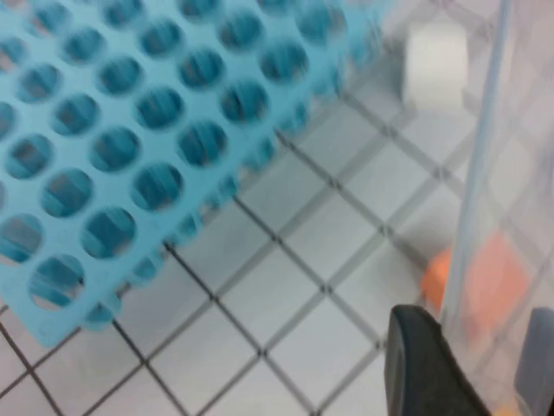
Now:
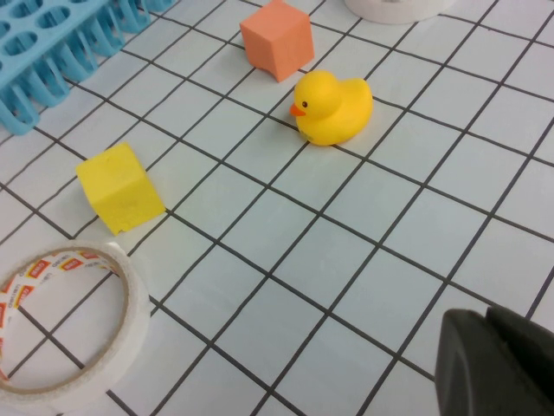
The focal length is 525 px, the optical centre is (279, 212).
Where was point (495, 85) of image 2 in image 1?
out of view
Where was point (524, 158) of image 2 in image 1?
out of view
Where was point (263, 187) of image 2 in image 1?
out of view
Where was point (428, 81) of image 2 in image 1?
out of view
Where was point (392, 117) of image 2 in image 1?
out of view
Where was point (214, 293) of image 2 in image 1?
out of view
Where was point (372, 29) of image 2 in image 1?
out of view
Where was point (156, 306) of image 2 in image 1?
out of view
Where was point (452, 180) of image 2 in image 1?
out of view
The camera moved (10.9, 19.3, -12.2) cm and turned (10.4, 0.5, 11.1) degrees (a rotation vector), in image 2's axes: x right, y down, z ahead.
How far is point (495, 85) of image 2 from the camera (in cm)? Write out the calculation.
Same point in image 1: out of view, so can't triangulate
Estimated depth ≈ 34.7 cm
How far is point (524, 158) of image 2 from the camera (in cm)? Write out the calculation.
Same point in image 1: out of view, so can't triangulate
Estimated depth ≈ 30.8 cm
